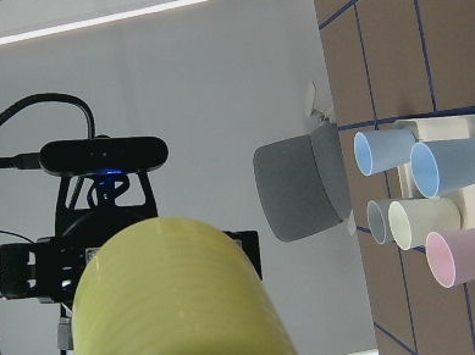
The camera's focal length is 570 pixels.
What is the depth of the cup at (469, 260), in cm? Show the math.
Physical span ~ 6.5 cm
Opposite edges: (466, 230), (471, 280)
Span in pixels = sqrt((471 - 466)**2 + (280 - 230)**2) = 50 px
Depth = focal length * physical span / span in pixels = 570 * 6.5 / 50 = 74.1 cm
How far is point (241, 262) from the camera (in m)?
0.176
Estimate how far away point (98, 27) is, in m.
2.392
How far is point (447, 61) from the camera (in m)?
0.806
